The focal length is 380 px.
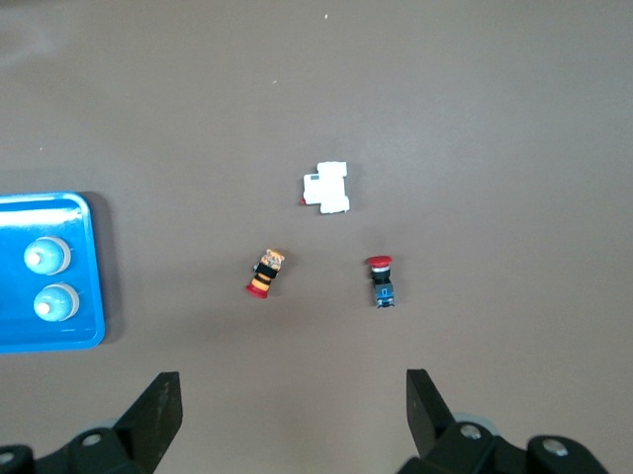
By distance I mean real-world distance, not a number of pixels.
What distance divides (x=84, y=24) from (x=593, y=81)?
805 mm

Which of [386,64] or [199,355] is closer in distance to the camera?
[386,64]

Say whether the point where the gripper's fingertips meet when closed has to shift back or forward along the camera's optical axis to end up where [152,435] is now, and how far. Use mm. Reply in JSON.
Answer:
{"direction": "back", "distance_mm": 40}

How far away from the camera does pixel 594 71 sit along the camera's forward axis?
1.917 feet

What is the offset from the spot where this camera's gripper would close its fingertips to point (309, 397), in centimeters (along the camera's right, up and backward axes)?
(-0.6, -21.9, -50.4)

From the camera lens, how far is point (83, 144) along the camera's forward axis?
2.055 ft

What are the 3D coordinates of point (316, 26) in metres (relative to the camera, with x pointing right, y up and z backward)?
(-0.003, 0.332, -0.592)

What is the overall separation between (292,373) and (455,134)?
482 millimetres

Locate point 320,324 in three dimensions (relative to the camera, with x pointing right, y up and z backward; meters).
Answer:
(0.004, -0.146, -0.650)

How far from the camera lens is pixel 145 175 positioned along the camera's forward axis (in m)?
0.629

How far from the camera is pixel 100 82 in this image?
0.614m

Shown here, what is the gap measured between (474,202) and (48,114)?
27.94 inches

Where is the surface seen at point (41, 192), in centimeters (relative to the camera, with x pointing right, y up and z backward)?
(-46.9, 7.9, -63.9)

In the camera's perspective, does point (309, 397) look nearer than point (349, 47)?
No

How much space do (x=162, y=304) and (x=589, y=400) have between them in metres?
0.750

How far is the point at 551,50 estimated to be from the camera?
0.583 metres

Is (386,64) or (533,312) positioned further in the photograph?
(533,312)

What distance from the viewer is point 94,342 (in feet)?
2.098

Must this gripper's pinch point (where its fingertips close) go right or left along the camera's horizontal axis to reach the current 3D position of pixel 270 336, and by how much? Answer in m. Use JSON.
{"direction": "left", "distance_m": 0.072}

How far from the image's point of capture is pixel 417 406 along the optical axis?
131 mm

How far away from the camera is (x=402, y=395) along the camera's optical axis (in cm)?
66.1

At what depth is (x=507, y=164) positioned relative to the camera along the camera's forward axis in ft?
1.991

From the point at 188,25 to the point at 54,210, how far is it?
377 mm

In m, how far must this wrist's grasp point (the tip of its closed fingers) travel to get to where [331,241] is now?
0.472

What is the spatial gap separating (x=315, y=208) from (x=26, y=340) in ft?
1.793
